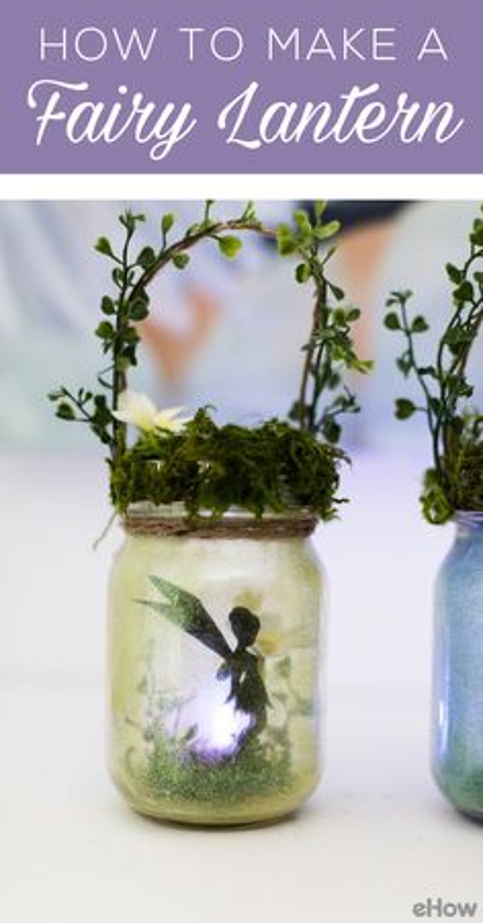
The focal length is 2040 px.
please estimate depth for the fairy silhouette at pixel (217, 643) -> 0.770 metres
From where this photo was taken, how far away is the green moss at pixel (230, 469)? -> 0.766 metres
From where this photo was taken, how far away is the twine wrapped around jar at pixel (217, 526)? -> 0.777 metres
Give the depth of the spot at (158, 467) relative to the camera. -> 0.777 metres
